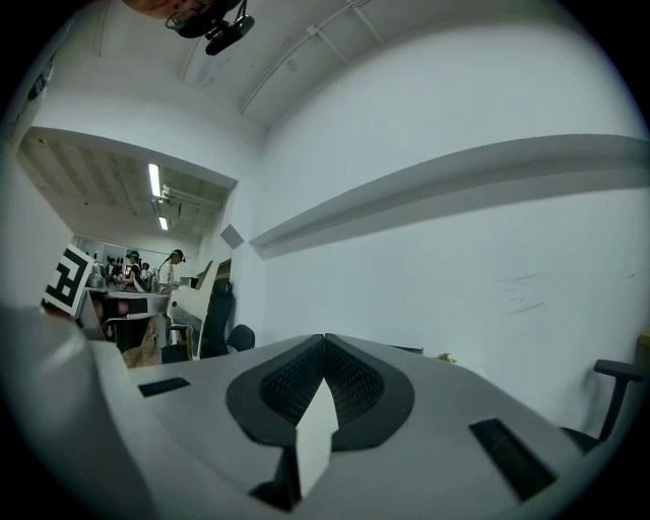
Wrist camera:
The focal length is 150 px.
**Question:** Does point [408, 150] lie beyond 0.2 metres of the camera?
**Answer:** yes

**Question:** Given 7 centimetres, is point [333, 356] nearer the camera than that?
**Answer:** no

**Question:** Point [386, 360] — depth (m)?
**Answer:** The camera is 0.068 metres from point [386, 360].

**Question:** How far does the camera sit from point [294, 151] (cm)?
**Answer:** Its depth is about 103.7 centimetres.

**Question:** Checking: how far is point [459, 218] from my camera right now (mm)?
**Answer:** Roughly 451 millimetres.

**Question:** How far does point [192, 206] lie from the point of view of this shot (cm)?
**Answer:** Somewhere near 344.7 centimetres.

